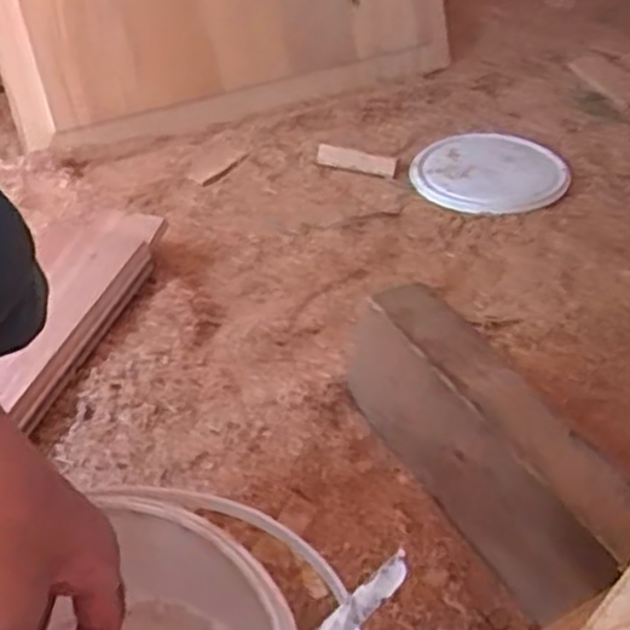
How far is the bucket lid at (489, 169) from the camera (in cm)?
90.8
